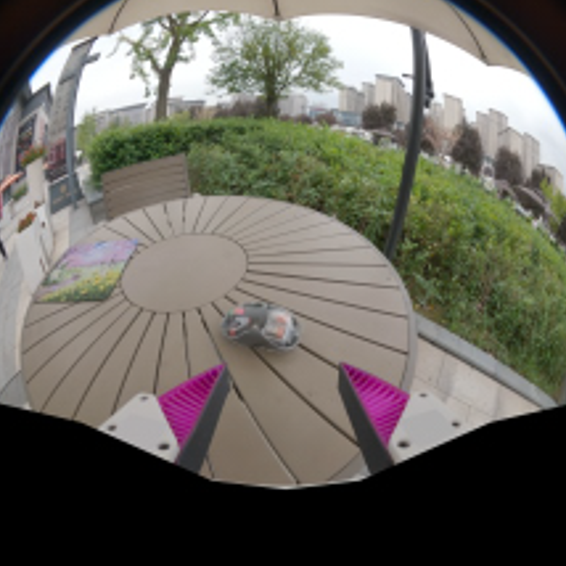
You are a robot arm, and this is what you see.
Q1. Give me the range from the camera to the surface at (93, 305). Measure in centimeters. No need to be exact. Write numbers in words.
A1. Thirty centimetres

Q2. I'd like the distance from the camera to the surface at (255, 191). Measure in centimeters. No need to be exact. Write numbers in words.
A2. Two hundred thirty-five centimetres

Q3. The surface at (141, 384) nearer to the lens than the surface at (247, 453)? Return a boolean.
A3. False

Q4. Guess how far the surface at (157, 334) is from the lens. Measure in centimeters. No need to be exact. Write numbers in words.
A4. Twenty-eight centimetres

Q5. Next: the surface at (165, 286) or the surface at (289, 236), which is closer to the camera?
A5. The surface at (165, 286)

